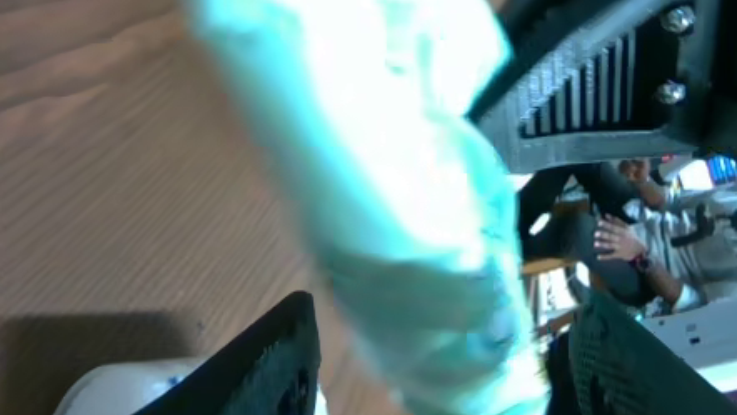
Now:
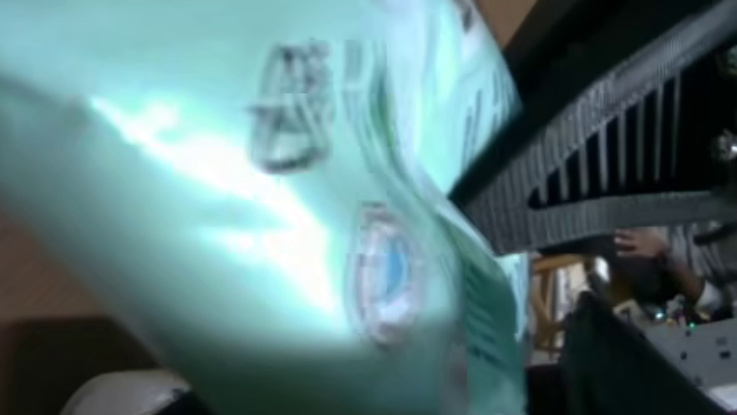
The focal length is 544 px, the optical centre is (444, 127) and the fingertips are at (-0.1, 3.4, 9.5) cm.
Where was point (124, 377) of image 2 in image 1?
[120, 368]
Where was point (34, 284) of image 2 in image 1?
[29, 281]
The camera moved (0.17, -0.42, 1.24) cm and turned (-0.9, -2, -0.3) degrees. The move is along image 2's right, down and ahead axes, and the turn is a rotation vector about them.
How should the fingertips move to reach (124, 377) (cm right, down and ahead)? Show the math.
In image 1: (120, 368)
Lens distortion: small
Without the rotation = (120, 368) rotated by (0.9, 2, 0.3) degrees = (146, 352)
Disparity in y = 352 − 377 = -25 px
Pixels from centre = 352 − 127 = 225 px
Depth = (focal length × move down − pixels from centre × move ahead) ÷ disparity = (544 × (-0.42) − 225 × 1.24) ÷ (-25) = (-228.48 − 279) ÷ (-25) = -507.48 ÷ (-25) = 20.3 cm
Right of the camera ≈ -12.1 cm
Down from the camera ≈ 9.5 cm
Offset = (right, down, depth) − fingertips = (-12.1, 9.5, 20.3) − (-0.1, 3.4, 9.5) = (-12.0, 6.1, 10.8) cm
Would closing now pinch that exact spot? no
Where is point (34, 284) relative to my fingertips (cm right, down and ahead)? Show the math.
In image 1: (29, 281)
Lens distortion: small
Without the rotation = (29, 281) rotated by (0.9, 2, 0.3) degrees = (59, 266)
Disparity in x = 59 − 34 = 25 px
Pixels from centre = 59 − 444 = -385 px
Depth = (focal length × move right − pixels from centre × move ahead) ÷ disparity = (544 × 0.17 − (-385) × 1.24) ÷ 25 = (92.48 − (-477.4)) ÷ 25 = 569.88 ÷ 25 = 22.8 cm
Right of the camera ≈ -17.5 cm
Down from the camera ≈ 6.7 cm
Offset = (right, down, depth) − fingertips = (-17.5, 6.7, 22.8) − (-0.1, 3.4, 9.5) = (-17.4, 3.3, 13.3) cm
Would closing now pinch that exact spot? no
